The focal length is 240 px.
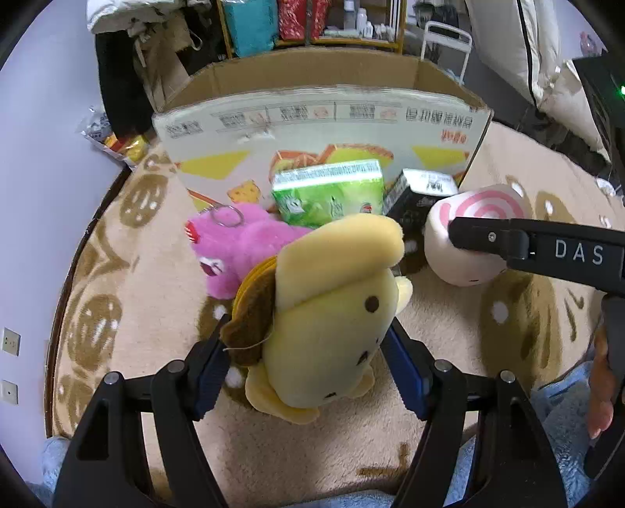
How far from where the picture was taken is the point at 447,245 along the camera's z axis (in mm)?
133

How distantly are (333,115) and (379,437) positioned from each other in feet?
0.72

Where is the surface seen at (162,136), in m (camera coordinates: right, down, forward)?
(-0.102, -0.082, 0.130)

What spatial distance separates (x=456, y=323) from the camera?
0.17 meters

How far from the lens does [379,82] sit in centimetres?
22.0

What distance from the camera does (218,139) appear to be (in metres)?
0.14

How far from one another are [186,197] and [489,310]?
33.5cm

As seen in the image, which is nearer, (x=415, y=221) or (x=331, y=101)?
(x=331, y=101)

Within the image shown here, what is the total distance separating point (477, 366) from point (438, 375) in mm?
136

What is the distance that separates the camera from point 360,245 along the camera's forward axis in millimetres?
80

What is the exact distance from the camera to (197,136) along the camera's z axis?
135 millimetres

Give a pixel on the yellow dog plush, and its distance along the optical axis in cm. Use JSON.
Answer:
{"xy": [332, 312], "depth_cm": 7.9}

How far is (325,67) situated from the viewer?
0.21 meters

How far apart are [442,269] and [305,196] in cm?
10.5

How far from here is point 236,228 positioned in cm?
16.3

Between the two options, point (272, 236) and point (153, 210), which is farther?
point (153, 210)

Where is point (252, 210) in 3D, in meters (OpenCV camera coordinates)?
(-0.043, -0.033, 0.179)

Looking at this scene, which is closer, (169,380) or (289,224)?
(169,380)
